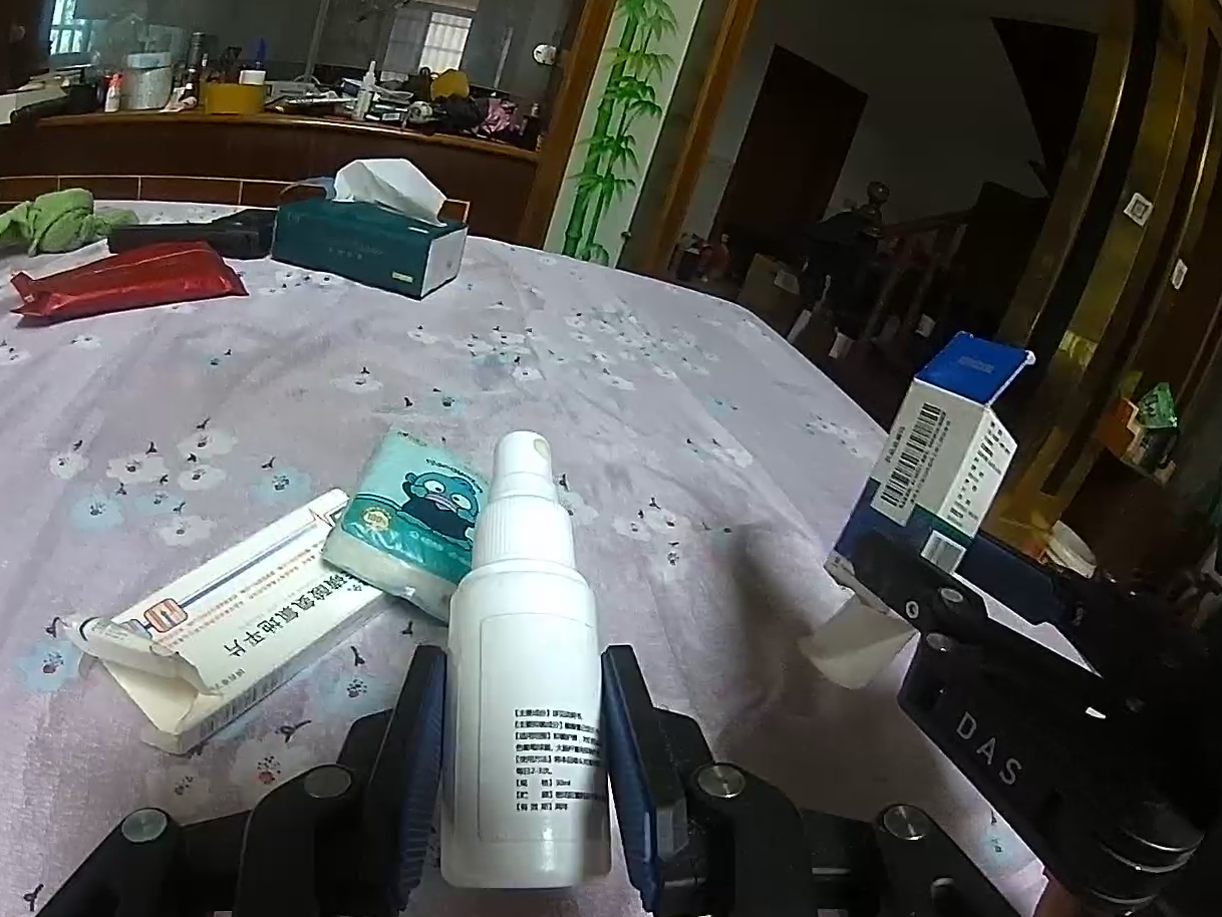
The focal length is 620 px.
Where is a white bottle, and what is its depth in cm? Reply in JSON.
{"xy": [526, 776], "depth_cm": 9.3}
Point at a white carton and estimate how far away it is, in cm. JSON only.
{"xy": [264, 608], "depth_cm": 17.6}
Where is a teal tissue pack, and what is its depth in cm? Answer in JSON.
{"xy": [403, 536], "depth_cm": 19.2}
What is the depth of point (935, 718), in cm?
10.6
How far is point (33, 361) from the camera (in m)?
0.263
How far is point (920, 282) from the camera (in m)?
2.739
